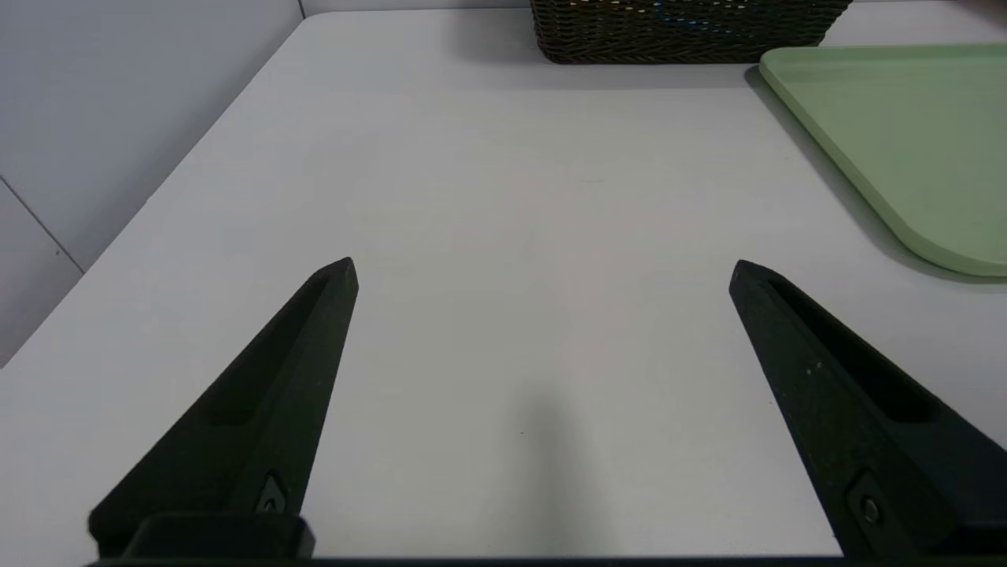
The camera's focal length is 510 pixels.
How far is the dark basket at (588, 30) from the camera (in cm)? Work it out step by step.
Physical size ≈ 23.7 cm
Opposite edges: (536, 31), (825, 31)
Size in pixels = 825 − 536 = 289 px
Depth = focal length × physical size / size in pixels = 510 × 23.7 / 289 = 41.8 cm
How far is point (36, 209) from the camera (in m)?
0.257
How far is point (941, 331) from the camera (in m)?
0.222
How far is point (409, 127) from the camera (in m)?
0.367
